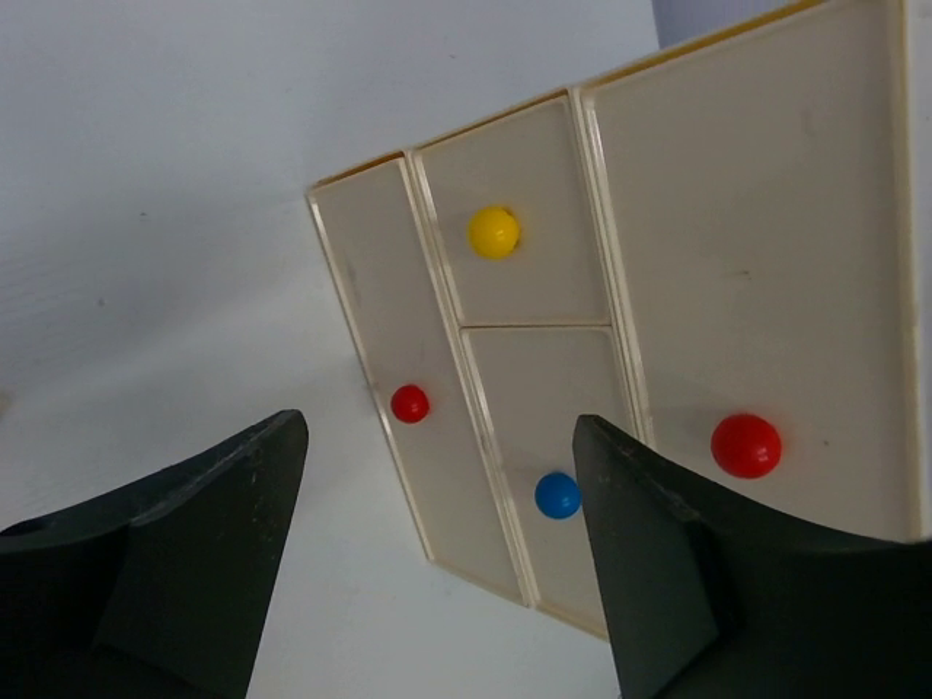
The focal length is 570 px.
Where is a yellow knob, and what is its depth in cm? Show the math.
Location: (492, 232)
Opposite edges: (494, 206), (494, 259)
Size in the image = 259 − 206 = 53 px
True size ≈ 1.9 cm
Distance from the camera = focal length × true size / size in the image = 570 × 1.9 / 53 = 20.4 cm
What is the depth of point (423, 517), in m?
0.337
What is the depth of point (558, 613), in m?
0.280
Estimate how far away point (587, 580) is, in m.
0.256
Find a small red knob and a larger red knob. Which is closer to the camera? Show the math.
Small red knob: pixel (409, 402), depth ≈ 28.1 cm
Larger red knob: pixel (746, 444), depth ≈ 16.9 cm
Depths: 16.9 < 28.1
Answer: larger red knob
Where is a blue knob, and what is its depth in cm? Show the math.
Location: (557, 495)
Opposite edges: (557, 471), (557, 519)
Size in the image = 519 − 471 = 48 px
True size ≈ 2.0 cm
Distance from the camera = focal length × true size / size in the image = 570 × 2.0 / 48 = 23.8 cm
